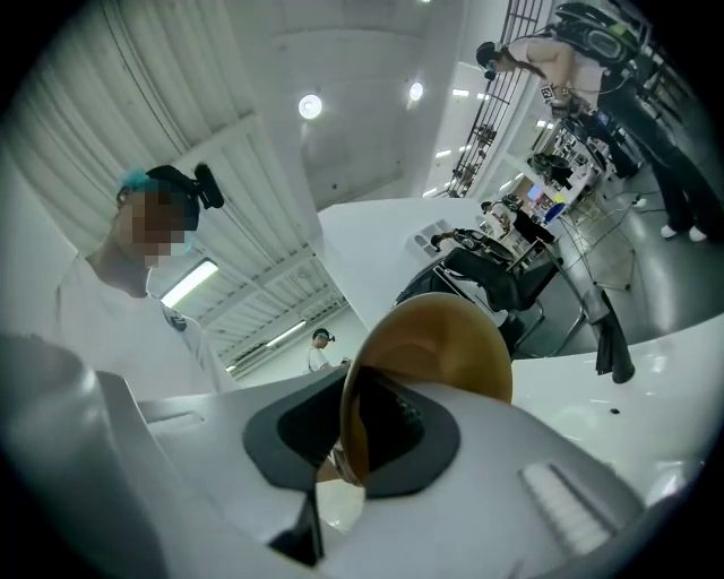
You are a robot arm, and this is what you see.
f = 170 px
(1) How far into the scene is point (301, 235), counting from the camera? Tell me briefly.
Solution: The camera depth at point (301, 235) is 2.44 meters.
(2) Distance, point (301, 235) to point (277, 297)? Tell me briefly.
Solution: The distance separating point (301, 235) and point (277, 297) is roughly 1.56 meters.
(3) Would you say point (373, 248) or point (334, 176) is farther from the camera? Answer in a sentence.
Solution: Given point (373, 248) and point (334, 176), the farther one from the lens is point (334, 176).
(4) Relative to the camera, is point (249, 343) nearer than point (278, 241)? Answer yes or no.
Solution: No
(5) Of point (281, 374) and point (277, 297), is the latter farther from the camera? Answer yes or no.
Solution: No
